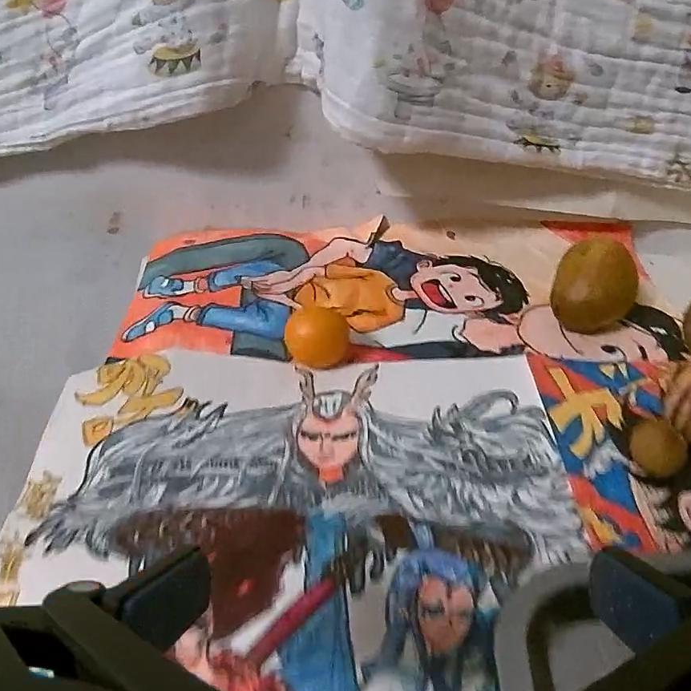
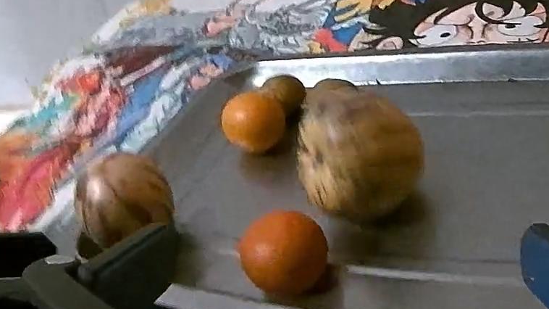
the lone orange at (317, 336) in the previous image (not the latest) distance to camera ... 12 inches.
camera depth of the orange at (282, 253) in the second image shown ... 8 inches.
